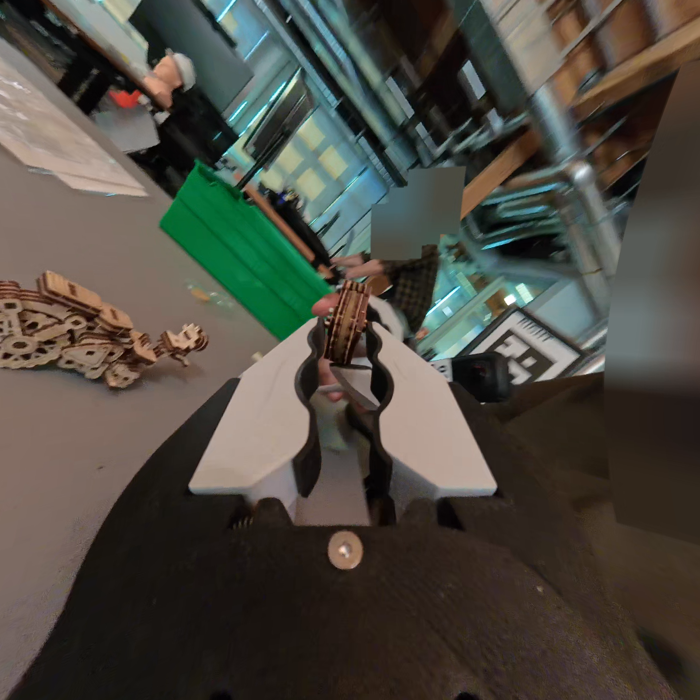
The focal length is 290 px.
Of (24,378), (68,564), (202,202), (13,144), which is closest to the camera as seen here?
(68,564)

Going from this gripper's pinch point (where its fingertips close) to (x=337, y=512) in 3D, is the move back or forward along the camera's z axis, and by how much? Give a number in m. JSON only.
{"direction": "forward", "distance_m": 0.119}

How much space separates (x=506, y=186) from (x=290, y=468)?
3397 mm

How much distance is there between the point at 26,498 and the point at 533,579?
6.74 inches

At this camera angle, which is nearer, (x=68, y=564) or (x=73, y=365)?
(x=68, y=564)

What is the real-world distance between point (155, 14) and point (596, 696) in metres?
7.092

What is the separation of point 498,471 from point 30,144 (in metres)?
0.483

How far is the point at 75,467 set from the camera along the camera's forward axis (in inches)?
5.31

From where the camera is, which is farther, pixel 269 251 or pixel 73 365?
pixel 269 251

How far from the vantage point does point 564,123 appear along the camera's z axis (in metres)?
2.133

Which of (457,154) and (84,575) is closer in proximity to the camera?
(84,575)

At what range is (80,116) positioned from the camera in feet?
1.541

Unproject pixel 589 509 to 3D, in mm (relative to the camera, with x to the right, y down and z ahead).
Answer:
(198, 132, 243)

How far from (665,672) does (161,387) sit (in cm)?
34.4

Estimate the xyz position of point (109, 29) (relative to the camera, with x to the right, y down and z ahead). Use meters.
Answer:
(-3.395, -4.534, 4.153)

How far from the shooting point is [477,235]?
3871 mm

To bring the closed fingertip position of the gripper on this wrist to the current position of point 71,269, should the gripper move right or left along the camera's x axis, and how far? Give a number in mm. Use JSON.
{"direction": "left", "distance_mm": 210}

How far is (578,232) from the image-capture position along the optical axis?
7.852 ft

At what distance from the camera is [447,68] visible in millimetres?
3343

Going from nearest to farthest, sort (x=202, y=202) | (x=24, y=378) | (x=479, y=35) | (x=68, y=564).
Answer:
(x=68, y=564) < (x=24, y=378) < (x=202, y=202) < (x=479, y=35)

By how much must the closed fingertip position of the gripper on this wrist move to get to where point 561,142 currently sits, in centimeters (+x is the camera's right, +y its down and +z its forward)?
(157.3, -153.1, 203.4)

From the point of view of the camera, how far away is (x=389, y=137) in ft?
15.287

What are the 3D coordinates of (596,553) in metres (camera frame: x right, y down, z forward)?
(0.180, 0.149, 0.215)

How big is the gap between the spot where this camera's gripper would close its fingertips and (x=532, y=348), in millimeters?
839

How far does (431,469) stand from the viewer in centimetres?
6.8

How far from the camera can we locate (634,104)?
219.8 cm

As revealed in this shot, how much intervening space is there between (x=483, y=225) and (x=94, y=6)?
5.674 metres
